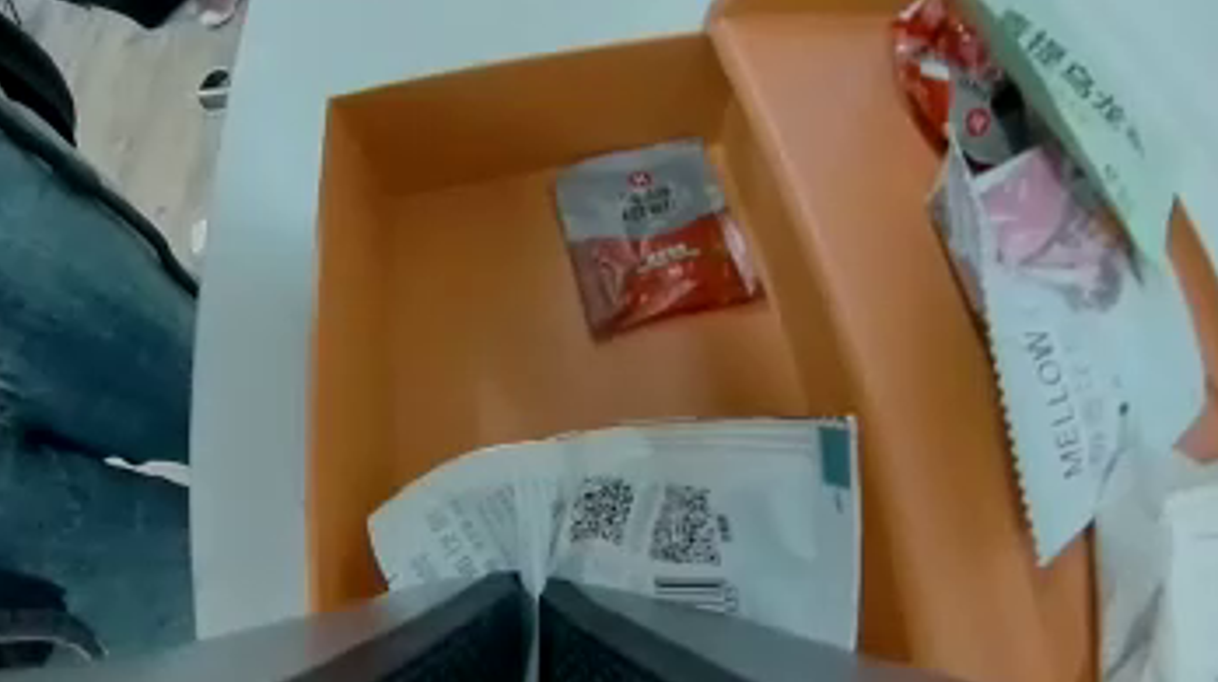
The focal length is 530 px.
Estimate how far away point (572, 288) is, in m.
0.18
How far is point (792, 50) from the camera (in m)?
0.13
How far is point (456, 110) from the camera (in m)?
0.17
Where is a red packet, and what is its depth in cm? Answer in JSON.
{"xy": [652, 236], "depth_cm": 18.2}
